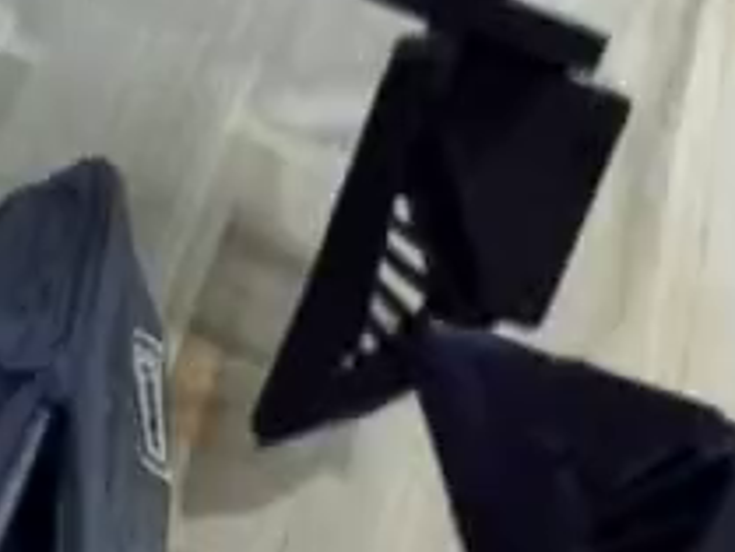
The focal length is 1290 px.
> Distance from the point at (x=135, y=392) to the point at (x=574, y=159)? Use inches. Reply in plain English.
The distance is about 4.2 inches.
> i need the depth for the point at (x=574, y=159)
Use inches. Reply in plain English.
That's 10.8 inches.
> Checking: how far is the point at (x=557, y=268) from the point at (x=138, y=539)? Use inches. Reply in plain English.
Roughly 4.1 inches in a straight line.
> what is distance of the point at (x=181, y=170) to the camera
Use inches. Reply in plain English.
The camera is 15.2 inches from the point at (x=181, y=170).
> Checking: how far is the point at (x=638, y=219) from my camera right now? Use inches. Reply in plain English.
18.0 inches.
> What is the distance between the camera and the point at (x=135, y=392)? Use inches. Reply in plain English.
It's 11.2 inches away.
